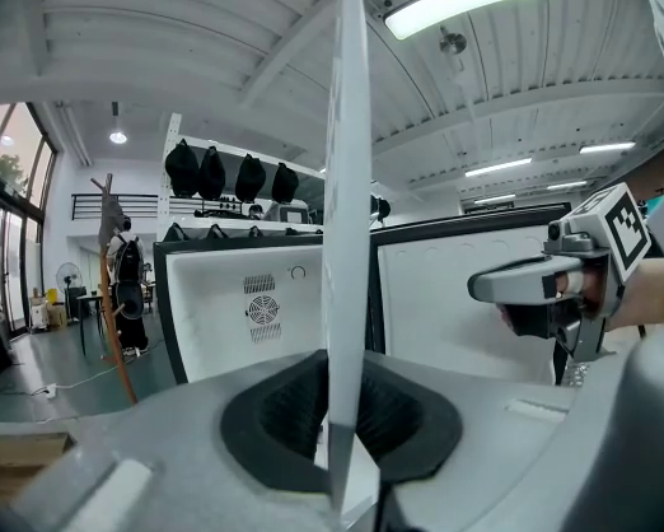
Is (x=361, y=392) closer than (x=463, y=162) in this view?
Yes

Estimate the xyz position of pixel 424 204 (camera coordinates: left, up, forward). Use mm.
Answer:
(-2115, 1404, 4003)

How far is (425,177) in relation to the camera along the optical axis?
3731 mm

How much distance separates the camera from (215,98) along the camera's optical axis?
1269 millimetres

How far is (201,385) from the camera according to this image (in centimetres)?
6.5

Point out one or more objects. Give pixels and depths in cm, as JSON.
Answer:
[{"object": "shelf", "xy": [346, 191], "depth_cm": 8.0}]

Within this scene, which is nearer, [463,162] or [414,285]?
[414,285]

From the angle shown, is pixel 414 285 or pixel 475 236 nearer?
pixel 475 236

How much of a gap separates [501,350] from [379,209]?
6.129ft

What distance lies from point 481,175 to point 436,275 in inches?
186.94

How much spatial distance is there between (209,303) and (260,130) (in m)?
2.080

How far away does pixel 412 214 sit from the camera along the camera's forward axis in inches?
163.32

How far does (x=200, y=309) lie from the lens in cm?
43.1

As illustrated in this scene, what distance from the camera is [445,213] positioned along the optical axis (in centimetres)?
377.4

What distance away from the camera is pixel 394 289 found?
0.390 metres

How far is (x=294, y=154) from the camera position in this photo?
2.567 metres

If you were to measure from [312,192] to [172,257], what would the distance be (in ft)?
5.023

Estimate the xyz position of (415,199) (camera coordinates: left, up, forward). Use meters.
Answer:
(-1.939, 1.545, 4.087)
